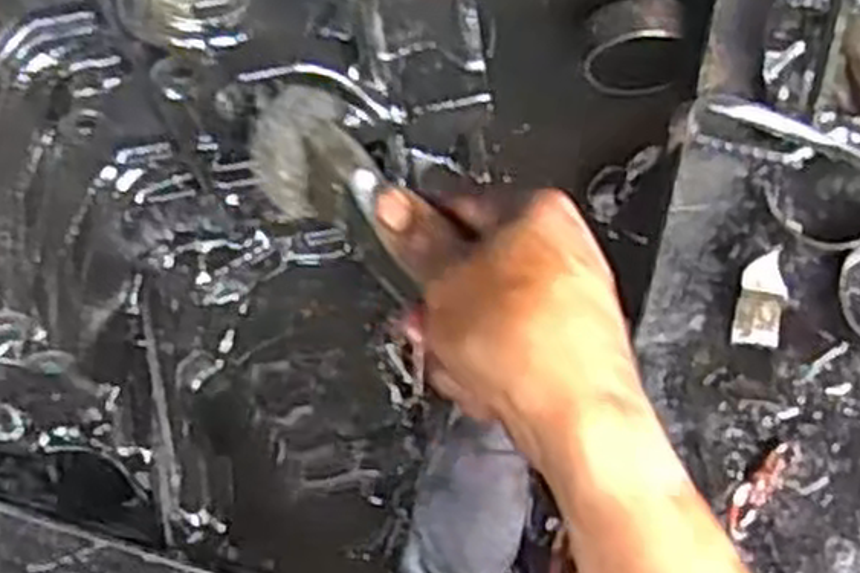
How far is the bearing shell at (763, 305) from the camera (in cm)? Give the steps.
Edge pixels: (772, 248), (752, 348)
Actual size: about 5.6 cm
Size in pixels = sqrt((772 - 752)^2 + (348 - 248)^2) = 102 px
Focal length: about 1140 px
Depth = focal length * actual size / size in pixels = 1140 * 5.6 / 102 = 62.6 cm
